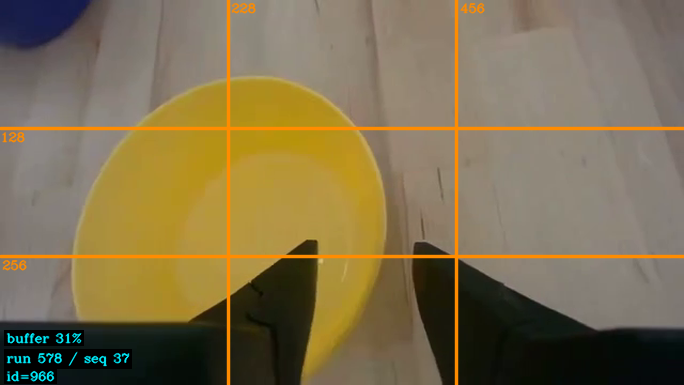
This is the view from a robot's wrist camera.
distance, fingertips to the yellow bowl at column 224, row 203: 9.0 centimetres.
